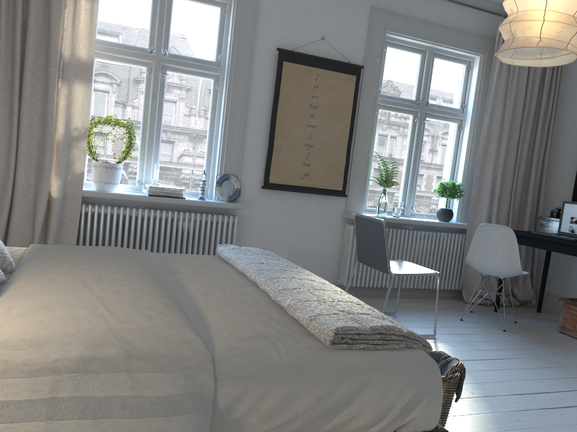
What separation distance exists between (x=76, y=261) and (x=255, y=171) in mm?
2417

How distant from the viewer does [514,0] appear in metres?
1.93

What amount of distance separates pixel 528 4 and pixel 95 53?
2955 millimetres

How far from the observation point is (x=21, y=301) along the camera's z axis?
139 cm

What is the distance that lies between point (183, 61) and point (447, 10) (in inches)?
96.8

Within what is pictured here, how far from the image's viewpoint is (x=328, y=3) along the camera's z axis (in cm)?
414

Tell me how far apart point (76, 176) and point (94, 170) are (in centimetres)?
18

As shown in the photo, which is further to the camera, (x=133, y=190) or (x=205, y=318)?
(x=133, y=190)

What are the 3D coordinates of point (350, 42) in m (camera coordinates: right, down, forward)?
(0.53, -1.56, 4.26)

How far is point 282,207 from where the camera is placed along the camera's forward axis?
4.23m

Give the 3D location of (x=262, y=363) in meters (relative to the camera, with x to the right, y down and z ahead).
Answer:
(-0.07, 0.36, 1.30)

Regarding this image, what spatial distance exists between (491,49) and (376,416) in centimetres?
438

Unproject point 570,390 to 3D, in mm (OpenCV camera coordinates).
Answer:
(1578, 928, 2796)

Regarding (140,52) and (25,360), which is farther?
(140,52)

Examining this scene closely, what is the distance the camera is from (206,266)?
229cm

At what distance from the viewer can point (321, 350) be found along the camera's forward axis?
1.41 metres

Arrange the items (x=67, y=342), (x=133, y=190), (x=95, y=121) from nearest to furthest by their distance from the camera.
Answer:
(x=67, y=342) < (x=95, y=121) < (x=133, y=190)

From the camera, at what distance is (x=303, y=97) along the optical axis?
4.13m

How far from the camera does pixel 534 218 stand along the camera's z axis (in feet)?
16.0

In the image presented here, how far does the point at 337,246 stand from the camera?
4.47 m

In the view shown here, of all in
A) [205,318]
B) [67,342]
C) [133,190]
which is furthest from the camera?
[133,190]

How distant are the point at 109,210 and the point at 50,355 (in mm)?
2614
